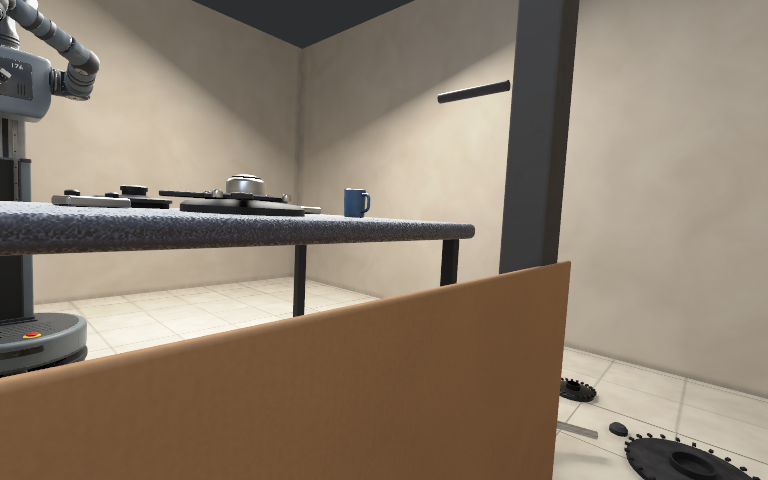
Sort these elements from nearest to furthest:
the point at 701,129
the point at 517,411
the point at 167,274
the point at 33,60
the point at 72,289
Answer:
the point at 517,411
the point at 33,60
the point at 701,129
the point at 72,289
the point at 167,274

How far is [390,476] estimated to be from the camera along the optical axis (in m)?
0.459

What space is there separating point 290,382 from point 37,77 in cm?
165.3

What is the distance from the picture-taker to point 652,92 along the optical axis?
1.849 metres

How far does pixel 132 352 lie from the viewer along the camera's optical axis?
0.801 feet

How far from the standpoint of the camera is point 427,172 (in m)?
2.769

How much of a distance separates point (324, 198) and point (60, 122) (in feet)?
6.473

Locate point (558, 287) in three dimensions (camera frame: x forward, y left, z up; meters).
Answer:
(0.910, -0.431, -0.117)

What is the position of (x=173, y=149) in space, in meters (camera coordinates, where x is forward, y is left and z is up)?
(2.966, 1.693, 0.728)

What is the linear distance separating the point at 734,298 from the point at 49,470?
7.540ft

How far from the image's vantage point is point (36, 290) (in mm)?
2432

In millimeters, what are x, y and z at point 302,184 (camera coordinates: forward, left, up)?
(3814, 843, 574)

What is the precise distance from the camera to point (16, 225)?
1.362ft

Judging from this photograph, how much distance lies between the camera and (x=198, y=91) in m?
3.068

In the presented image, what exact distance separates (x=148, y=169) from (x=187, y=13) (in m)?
1.299

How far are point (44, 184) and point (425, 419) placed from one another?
3.037 m

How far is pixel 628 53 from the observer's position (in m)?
1.913

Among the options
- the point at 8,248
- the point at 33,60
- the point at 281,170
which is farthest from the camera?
the point at 281,170

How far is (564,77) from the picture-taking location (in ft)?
2.708

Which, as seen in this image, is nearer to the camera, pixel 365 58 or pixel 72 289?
pixel 72 289

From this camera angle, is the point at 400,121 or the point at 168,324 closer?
the point at 168,324

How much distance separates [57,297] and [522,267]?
10.037 feet
